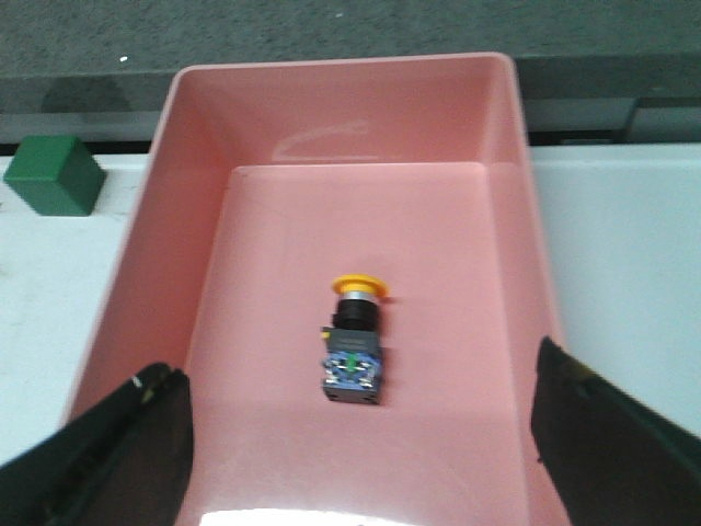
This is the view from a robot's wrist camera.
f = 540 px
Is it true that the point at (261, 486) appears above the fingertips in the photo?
No.
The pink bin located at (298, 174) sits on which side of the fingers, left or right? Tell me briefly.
Left, that's it.
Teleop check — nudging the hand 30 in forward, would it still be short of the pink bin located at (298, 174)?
no
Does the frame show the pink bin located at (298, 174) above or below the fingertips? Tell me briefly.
The pink bin located at (298, 174) appears above the fingertips in the frame.
